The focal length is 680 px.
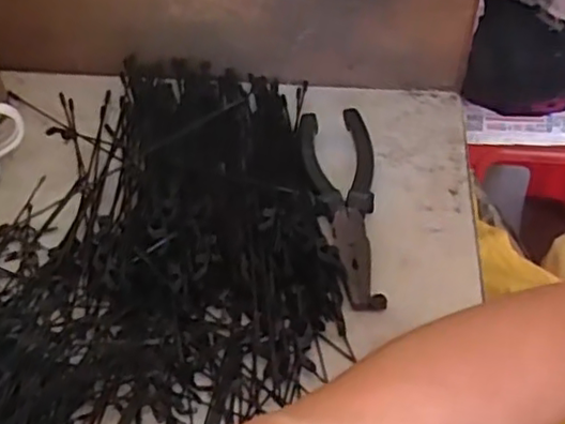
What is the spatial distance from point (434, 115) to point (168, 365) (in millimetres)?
303

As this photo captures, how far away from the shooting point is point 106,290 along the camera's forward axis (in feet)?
1.364

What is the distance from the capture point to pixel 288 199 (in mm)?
450

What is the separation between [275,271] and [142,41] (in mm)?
264

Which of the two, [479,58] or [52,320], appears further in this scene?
[479,58]

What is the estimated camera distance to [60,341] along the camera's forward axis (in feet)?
1.289

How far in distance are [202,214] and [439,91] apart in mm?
244

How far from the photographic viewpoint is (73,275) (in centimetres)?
43.0

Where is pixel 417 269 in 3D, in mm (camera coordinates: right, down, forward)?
(86, 37, 436)

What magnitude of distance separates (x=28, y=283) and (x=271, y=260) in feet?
0.495

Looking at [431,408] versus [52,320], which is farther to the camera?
[52,320]

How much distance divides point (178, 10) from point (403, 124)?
204 millimetres

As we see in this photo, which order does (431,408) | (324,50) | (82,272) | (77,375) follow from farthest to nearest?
(324,50) → (82,272) → (77,375) → (431,408)

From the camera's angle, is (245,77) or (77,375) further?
(245,77)

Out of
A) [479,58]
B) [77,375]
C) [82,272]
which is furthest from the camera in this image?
[479,58]

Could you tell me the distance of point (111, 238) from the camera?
446mm

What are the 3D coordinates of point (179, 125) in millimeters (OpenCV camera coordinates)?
(-77, -64, 513)

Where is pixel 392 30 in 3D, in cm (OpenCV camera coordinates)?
(8.7, -14.4, 54.3)

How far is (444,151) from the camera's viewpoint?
1.714 feet

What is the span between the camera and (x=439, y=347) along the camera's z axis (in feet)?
0.998

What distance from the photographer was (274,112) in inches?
21.56

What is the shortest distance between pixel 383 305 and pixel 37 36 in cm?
37.9

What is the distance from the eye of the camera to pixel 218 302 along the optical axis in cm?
41.2
